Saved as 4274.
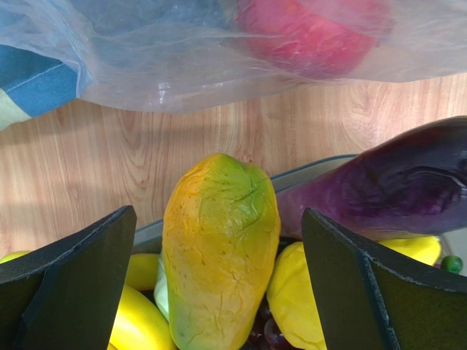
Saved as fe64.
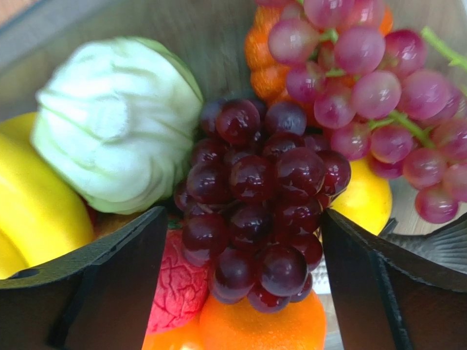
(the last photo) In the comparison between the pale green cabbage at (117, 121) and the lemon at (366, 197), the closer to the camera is the pale green cabbage.
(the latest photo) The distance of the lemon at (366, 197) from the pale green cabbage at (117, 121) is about 127mm.
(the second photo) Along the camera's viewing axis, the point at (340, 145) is 141mm out.
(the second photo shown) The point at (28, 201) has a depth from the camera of 152mm.
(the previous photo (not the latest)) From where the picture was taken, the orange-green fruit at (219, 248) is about 150mm away.
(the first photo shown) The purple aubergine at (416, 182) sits 128mm from the camera.
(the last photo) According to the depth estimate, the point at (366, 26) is 114mm from the camera.
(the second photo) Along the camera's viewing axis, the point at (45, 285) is 62mm out.
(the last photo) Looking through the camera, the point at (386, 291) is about 80mm away.
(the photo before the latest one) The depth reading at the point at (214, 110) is 274mm.
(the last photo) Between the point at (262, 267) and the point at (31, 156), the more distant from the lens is the point at (31, 156).
